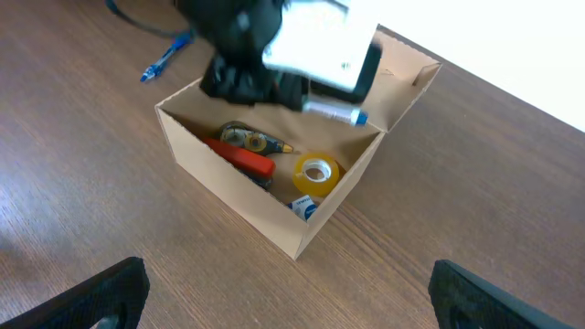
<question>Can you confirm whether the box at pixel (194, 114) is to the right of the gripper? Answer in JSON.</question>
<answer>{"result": false}</answer>
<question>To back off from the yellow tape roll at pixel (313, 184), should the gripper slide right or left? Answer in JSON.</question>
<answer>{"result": "left"}</answer>
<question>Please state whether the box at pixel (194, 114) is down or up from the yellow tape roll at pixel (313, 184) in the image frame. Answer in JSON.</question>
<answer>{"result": "up"}</answer>
